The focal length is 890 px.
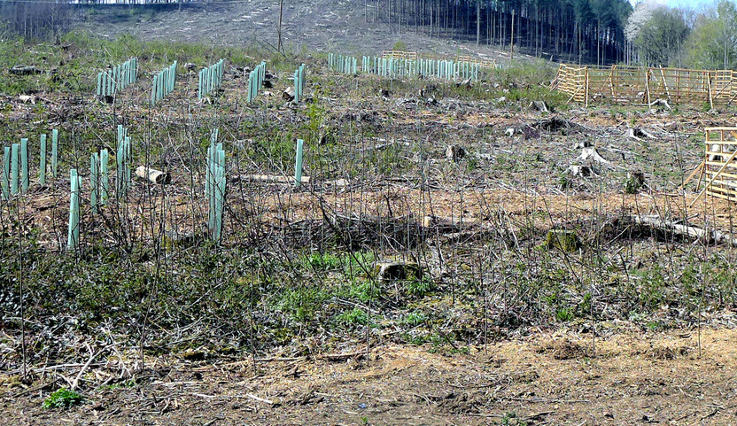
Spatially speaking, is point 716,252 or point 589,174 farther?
point 589,174

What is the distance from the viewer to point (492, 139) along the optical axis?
21.6 m

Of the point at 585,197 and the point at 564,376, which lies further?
the point at 585,197

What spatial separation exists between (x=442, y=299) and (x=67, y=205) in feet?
20.8

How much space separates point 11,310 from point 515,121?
18.3 metres

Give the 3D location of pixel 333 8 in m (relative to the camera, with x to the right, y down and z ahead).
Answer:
(-2.26, -14.27, 63.41)

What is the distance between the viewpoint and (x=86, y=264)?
919 cm

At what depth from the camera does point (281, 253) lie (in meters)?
9.58

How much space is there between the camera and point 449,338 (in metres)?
7.75

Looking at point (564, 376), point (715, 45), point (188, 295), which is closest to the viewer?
point (564, 376)

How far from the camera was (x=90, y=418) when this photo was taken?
20.1ft

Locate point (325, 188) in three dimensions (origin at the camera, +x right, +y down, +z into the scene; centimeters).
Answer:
(-58, -37, 1348)

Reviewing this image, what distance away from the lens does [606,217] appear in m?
11.4

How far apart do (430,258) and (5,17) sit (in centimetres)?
3251

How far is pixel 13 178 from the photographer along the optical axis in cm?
1438

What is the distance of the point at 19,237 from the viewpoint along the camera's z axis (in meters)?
10.2

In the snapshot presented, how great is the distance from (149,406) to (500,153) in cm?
1459

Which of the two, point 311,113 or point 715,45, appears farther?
point 715,45

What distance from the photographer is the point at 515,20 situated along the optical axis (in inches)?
2566

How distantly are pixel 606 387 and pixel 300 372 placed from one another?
2307mm

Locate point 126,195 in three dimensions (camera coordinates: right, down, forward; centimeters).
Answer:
(-272, -22, 1115)

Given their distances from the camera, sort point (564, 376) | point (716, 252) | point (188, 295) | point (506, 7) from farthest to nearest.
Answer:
point (506, 7)
point (716, 252)
point (188, 295)
point (564, 376)

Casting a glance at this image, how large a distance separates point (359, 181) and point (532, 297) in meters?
5.41
